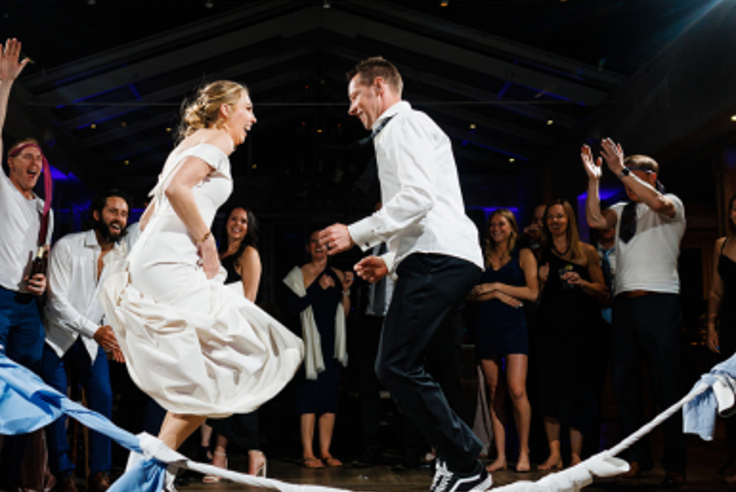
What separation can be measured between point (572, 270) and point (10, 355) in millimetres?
3129

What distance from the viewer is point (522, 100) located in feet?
29.4

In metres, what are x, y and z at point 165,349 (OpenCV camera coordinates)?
(-0.66, 0.34, 2.73)

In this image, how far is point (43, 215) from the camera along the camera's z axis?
4030mm

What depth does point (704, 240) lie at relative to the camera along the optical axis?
10.0 metres

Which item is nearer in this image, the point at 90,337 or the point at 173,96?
the point at 90,337

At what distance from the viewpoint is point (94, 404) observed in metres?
4.19

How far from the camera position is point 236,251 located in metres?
4.60

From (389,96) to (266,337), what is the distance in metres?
1.02

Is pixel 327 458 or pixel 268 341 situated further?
pixel 327 458

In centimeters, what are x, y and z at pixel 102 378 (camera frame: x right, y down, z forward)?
(-134, 66, 421)

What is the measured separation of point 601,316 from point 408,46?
3881mm

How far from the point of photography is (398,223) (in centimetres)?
284

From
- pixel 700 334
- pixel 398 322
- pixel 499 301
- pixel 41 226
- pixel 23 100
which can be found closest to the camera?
pixel 398 322

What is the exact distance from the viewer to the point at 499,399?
525 cm

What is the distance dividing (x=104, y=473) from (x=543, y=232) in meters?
2.97

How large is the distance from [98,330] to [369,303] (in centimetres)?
193

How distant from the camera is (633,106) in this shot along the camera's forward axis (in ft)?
26.0

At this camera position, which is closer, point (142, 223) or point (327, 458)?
point (142, 223)

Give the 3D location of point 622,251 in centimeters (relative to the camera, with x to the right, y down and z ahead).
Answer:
(136, 3, 451)

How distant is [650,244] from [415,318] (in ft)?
6.72

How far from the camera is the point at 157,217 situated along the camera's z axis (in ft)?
9.30

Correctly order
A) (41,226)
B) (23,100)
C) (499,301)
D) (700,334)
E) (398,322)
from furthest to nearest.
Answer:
(23,100), (700,334), (499,301), (41,226), (398,322)
